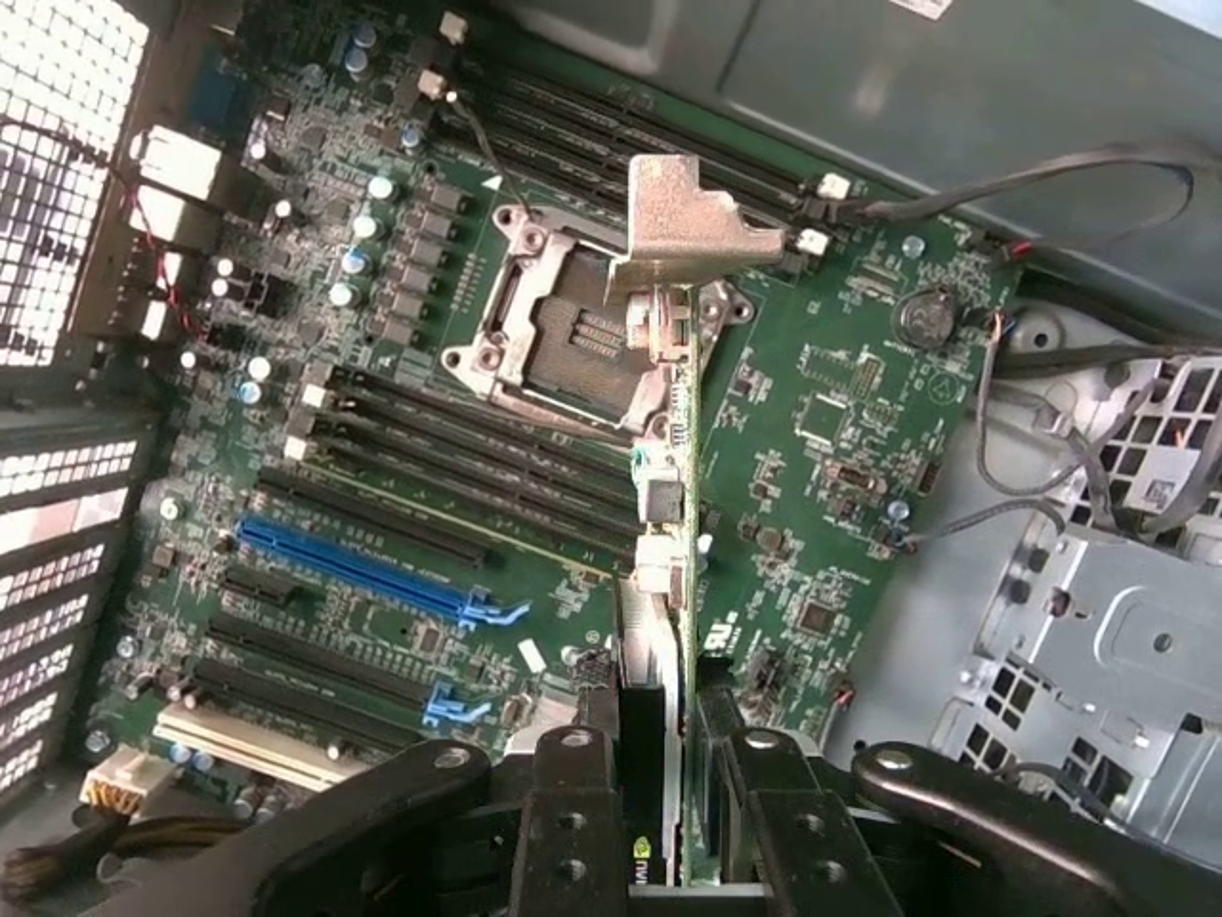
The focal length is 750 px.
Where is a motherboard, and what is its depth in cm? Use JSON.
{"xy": [392, 516], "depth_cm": 28.5}
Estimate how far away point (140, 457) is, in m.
0.279
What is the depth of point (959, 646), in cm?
32.2
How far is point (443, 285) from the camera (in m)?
0.280
